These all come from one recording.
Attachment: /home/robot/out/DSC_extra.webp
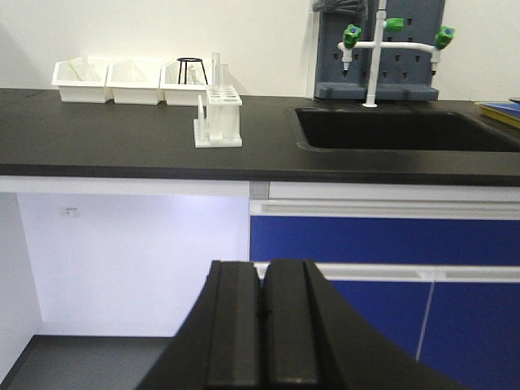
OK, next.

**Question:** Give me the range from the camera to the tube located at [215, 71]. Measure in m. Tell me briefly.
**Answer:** About 0.95 m.

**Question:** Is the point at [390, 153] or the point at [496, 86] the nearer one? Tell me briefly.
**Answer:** Pretty sure it's the point at [390, 153].

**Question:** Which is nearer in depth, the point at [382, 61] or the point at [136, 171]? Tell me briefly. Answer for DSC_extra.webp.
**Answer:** The point at [136, 171] is nearer.

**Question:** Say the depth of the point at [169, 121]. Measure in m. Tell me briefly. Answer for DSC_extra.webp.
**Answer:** Roughly 1.05 m from the viewpoint.

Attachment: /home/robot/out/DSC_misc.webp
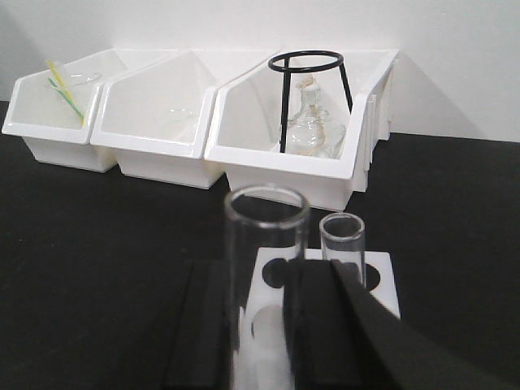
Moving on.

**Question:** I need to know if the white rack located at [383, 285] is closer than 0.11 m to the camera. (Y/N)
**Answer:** N

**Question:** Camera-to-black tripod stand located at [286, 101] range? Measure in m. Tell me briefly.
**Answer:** 0.42 m or so.

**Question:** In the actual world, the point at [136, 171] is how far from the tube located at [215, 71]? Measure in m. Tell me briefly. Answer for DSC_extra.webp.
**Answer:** I get 0.34 m.

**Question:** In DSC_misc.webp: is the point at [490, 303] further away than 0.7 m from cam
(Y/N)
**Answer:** N

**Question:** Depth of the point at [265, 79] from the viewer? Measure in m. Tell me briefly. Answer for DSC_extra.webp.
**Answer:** I'd say 1.42 m.

